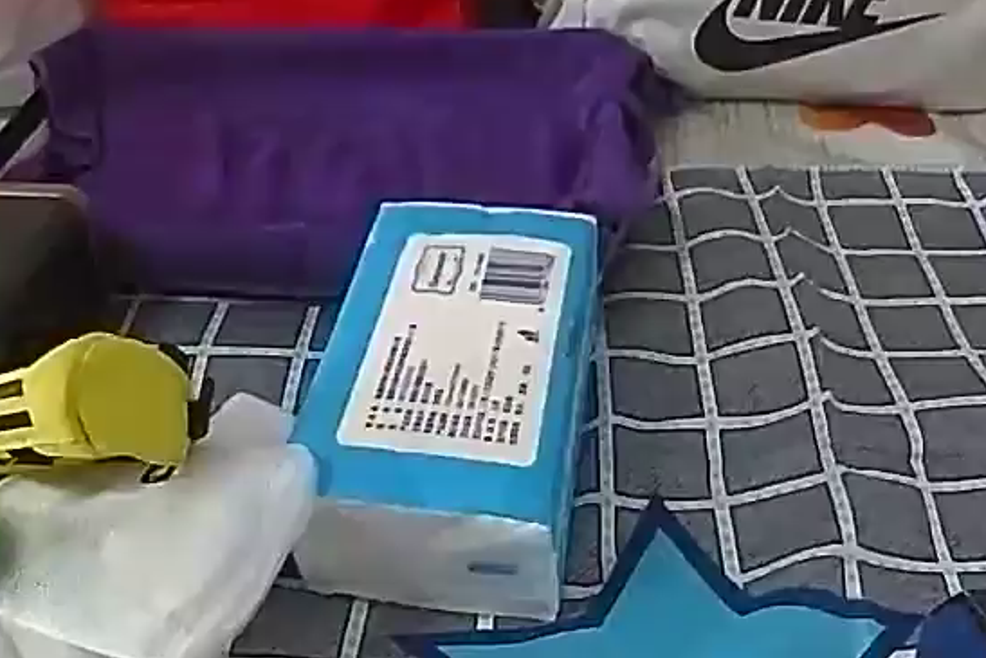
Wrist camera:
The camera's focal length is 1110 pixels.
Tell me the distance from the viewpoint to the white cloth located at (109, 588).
Depth: 31.4 centimetres.
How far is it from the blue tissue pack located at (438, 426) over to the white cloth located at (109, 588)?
Close to 11.6 centimetres.
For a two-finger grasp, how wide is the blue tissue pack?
Something like 9.0 centimetres.
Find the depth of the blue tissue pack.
Depth: 35.4 centimetres.
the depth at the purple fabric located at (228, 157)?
About 59.1 centimetres.
